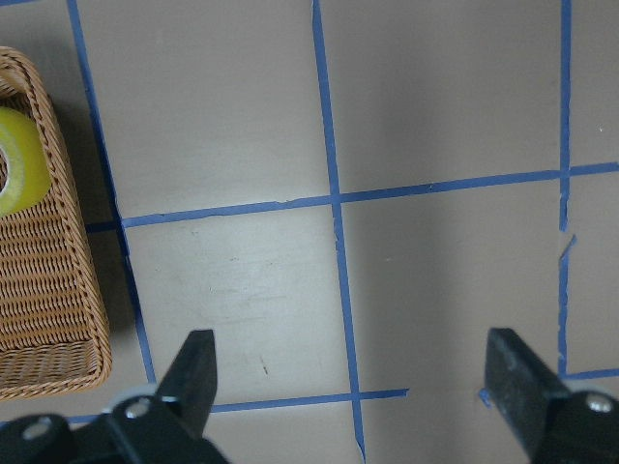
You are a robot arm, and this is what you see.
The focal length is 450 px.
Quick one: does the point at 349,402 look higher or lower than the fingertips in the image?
Lower
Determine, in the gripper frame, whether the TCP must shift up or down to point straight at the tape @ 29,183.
Up
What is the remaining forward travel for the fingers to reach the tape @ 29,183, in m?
About 0.277 meters
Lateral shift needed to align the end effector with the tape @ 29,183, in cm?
29.3 centimeters to the left
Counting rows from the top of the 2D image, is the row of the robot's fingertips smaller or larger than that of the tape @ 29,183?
Larger
